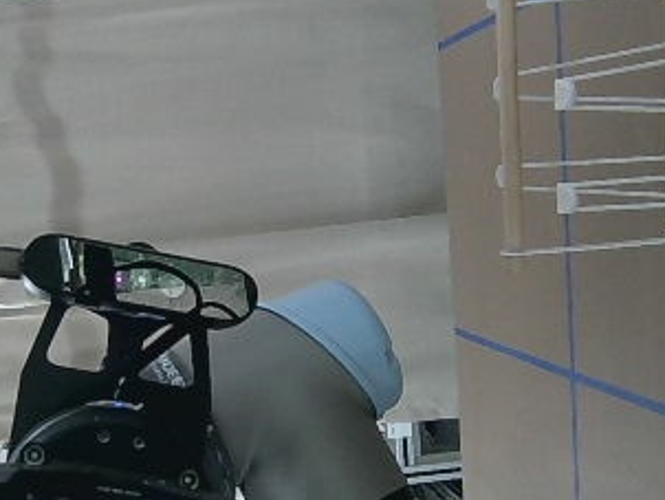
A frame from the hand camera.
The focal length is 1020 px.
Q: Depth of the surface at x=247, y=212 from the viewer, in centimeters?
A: approx. 202.2 cm
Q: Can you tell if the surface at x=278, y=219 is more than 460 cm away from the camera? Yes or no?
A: no
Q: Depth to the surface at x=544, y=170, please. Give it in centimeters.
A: approx. 115.7 cm
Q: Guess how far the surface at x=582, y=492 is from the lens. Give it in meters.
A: approx. 1.113 m
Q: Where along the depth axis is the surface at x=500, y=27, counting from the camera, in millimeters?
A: approx. 767 mm
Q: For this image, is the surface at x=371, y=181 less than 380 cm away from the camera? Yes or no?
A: yes
